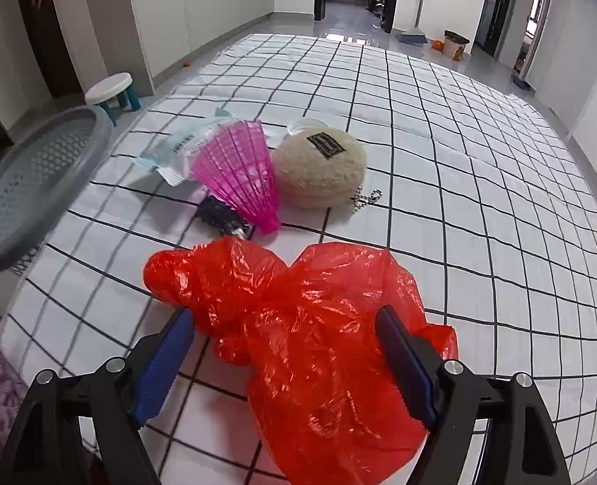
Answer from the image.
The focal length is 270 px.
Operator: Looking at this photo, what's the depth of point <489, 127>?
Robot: 30 centimeters.
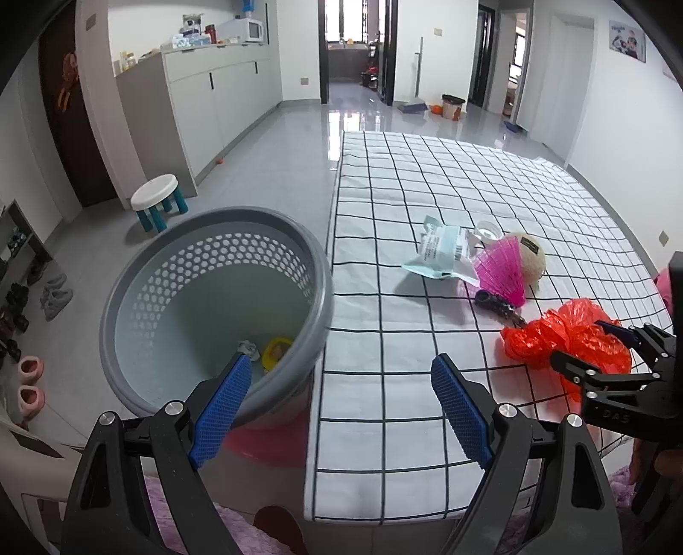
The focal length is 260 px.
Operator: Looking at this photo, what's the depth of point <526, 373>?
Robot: 19 centimeters.
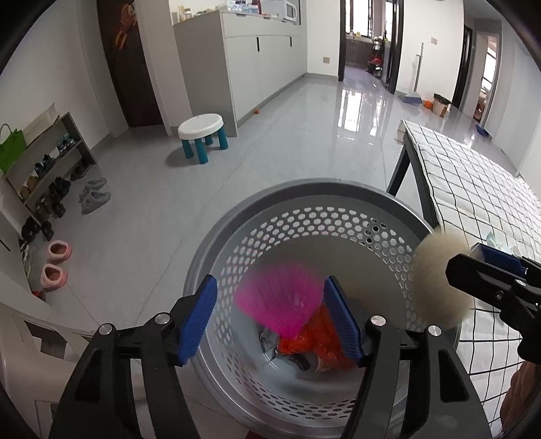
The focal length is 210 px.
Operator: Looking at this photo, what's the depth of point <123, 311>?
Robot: 57 centimeters.
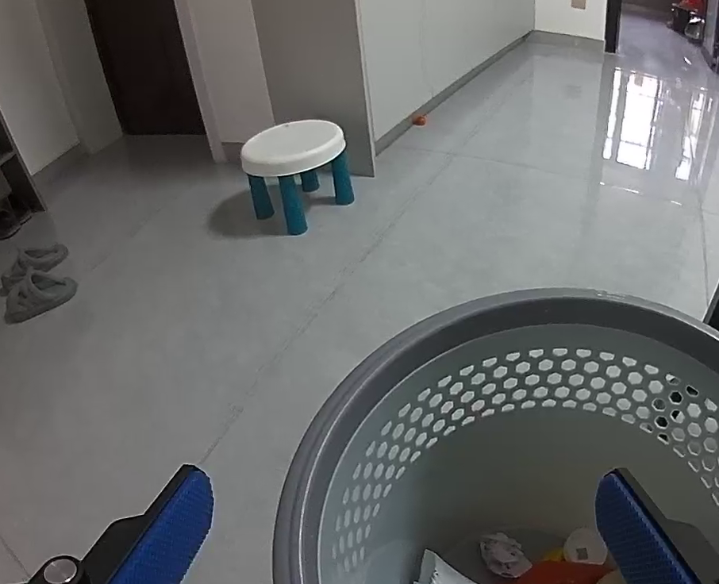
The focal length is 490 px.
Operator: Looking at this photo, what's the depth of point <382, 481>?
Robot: 26 centimeters.
